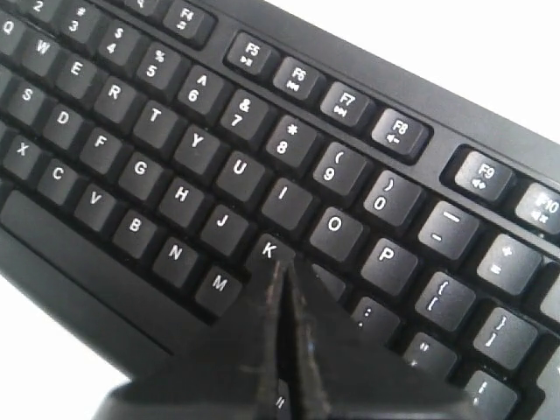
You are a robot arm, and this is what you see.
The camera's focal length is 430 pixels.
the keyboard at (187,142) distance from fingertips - 71 mm
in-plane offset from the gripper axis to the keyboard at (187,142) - 34 mm left; 36 mm up
